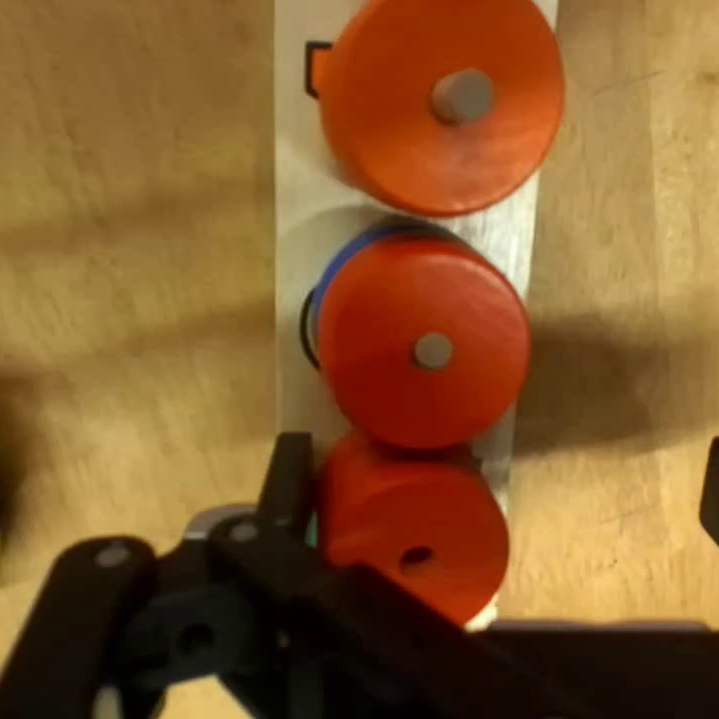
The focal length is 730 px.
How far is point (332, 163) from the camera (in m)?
0.14
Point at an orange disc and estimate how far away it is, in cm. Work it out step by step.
Pixel: (439, 168)
Edges: (321, 108), (562, 108)
Apparent span = 562 - 321 = 241 px
Physical span ≈ 3.9 cm
Depth = focal length × physical span / apparent span = 730 × 3.9 / 241 = 11.8 cm
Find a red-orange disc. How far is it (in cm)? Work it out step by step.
Pixel: (408, 510)
Edges: (321, 475), (507, 562)
Apparent span = √((507 - 321)² + (562 - 475)²) = 205 px
Physical span ≈ 4.1 cm
Depth = focal length × physical span / apparent span = 730 × 4.1 / 205 = 14.6 cm
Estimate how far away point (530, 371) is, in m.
0.17
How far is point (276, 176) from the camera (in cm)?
15.1
